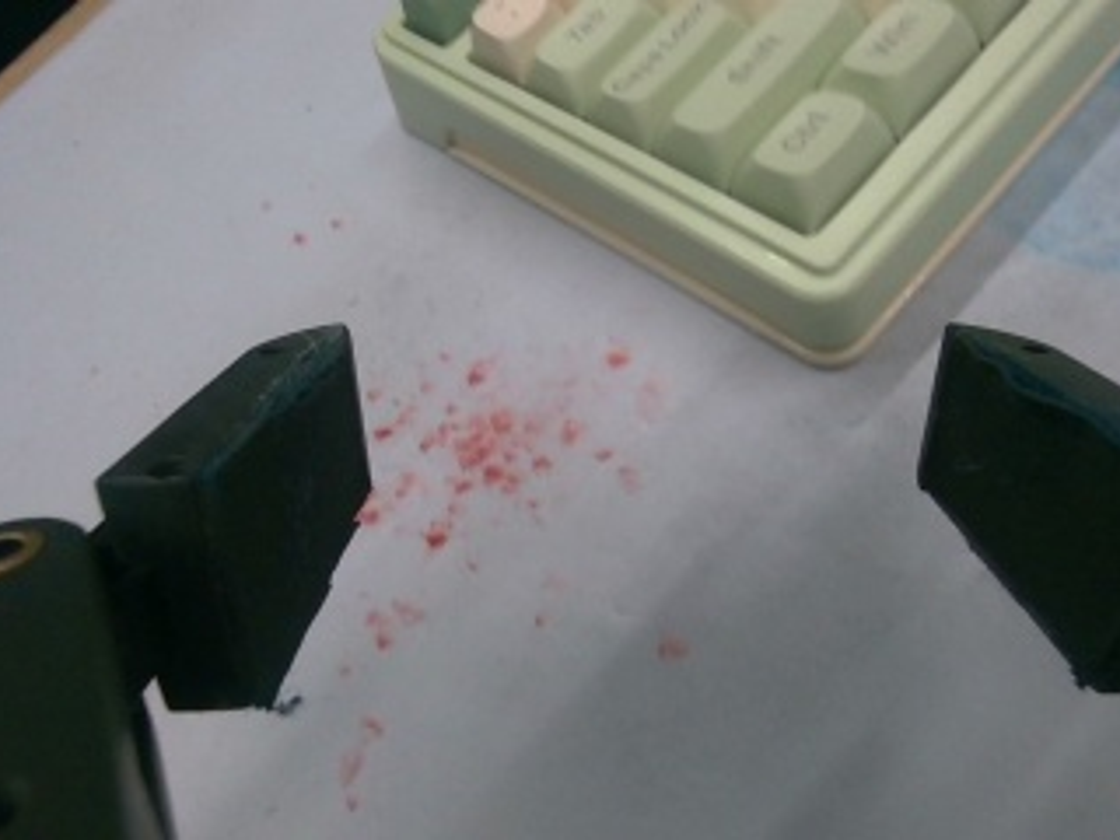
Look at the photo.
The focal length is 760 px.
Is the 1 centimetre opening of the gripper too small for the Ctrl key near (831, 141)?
yes
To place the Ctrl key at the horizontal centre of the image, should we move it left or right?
left
